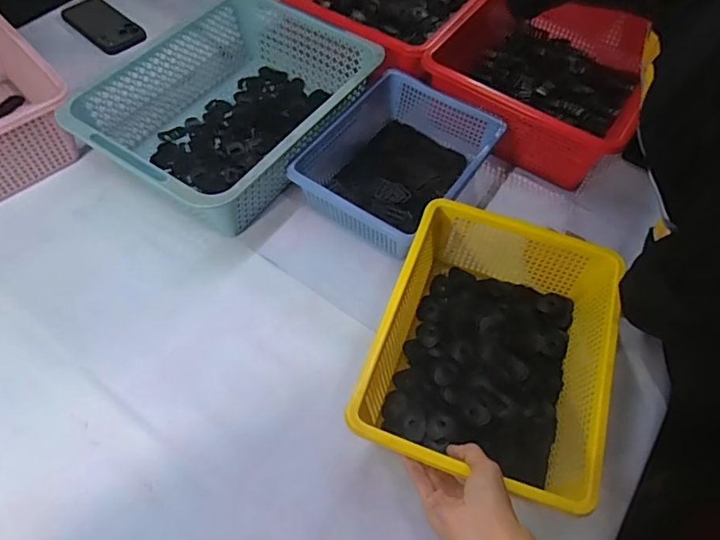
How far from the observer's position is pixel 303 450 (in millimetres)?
576

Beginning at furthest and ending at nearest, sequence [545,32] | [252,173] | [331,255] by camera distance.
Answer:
1. [545,32]
2. [331,255]
3. [252,173]

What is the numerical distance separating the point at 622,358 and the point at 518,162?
1.102 feet

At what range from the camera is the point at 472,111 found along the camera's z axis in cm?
76.6

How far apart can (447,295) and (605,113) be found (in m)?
0.458

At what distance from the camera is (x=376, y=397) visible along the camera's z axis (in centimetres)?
58.8

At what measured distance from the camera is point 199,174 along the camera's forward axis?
790 millimetres

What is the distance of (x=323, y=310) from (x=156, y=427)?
0.237 meters

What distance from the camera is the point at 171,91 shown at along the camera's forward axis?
845mm

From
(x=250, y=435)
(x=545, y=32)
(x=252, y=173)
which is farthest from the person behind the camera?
(x=545, y=32)

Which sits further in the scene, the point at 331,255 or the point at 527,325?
the point at 331,255

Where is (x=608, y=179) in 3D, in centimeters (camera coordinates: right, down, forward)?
(38.6, -14.0, 79.6)

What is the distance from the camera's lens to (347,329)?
0.656 m

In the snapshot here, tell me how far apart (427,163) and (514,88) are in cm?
22.8

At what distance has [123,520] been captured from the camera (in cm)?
54.4

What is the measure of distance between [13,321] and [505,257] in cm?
63.7

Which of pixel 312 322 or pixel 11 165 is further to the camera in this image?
pixel 11 165

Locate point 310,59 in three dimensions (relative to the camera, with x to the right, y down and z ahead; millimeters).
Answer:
(-84, -357, 884)

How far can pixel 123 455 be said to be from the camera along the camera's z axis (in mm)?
581

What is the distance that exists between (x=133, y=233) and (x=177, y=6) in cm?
59.8

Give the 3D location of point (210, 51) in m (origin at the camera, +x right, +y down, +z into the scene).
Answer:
(-0.250, -0.368, 0.879)

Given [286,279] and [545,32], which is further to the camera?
[545,32]

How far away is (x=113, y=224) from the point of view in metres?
0.747
